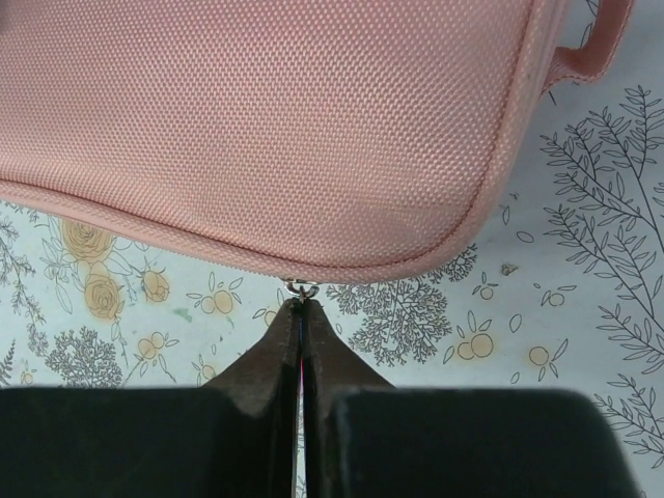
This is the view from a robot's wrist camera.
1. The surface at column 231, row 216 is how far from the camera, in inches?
5.1 in
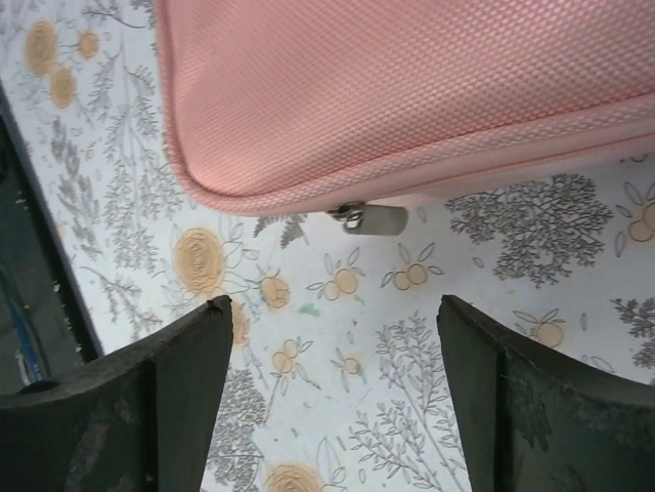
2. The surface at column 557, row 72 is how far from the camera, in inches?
3.7 in
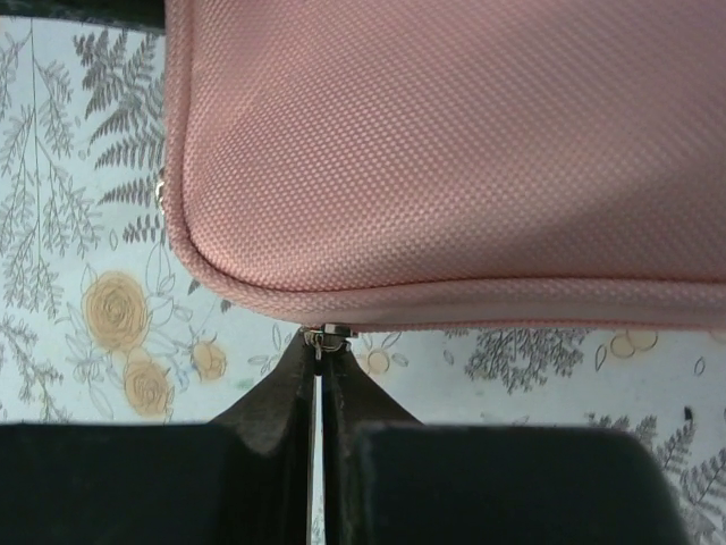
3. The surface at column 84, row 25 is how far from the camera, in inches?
9.1 in
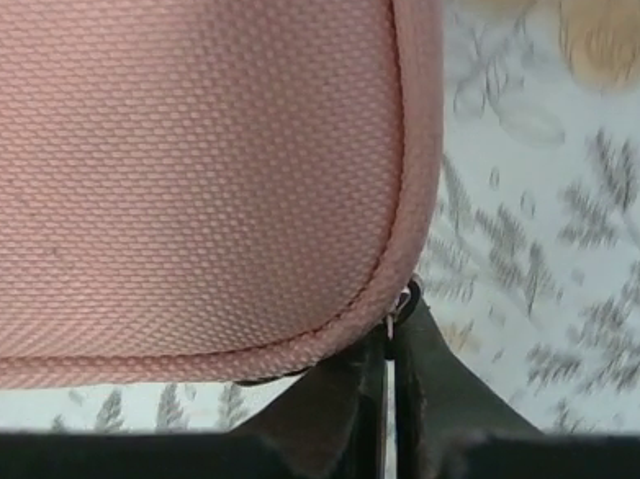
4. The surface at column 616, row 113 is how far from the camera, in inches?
7.4 in
